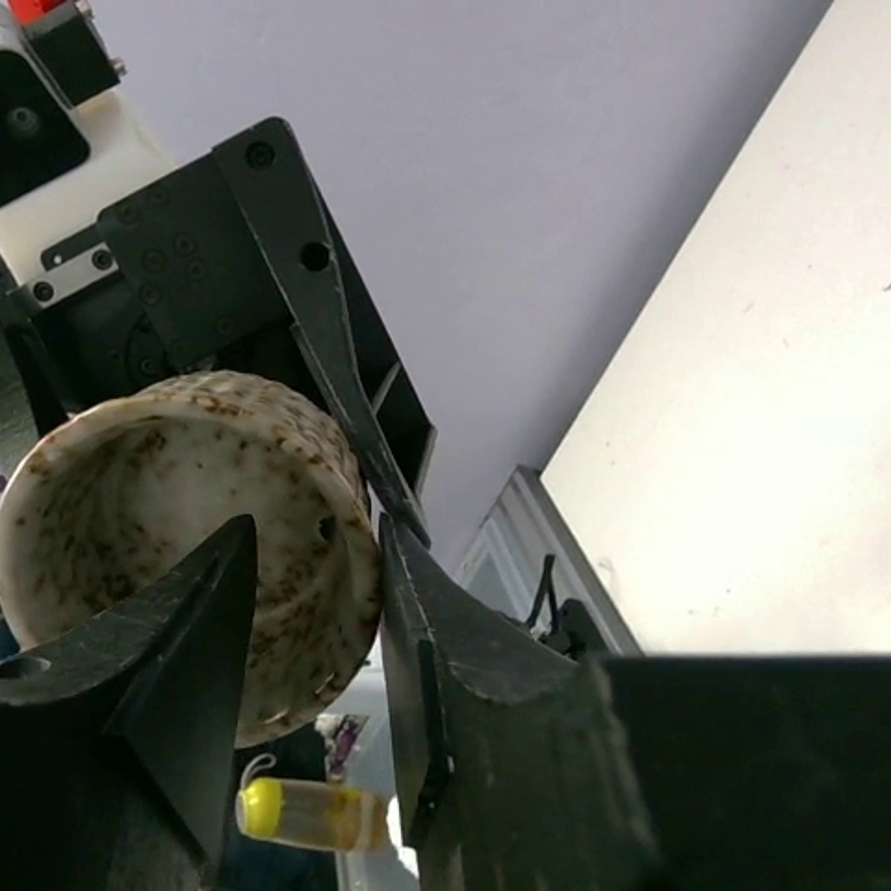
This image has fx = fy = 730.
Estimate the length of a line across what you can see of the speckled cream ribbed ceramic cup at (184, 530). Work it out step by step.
True span ≈ 7.0 cm
Edges: (29, 457), (377, 620)
Span in the image = √((377 - 29)² + (620 - 457)²) = 384 px
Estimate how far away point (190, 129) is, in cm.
60.6
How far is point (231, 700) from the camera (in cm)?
12.6
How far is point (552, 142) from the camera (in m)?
0.642
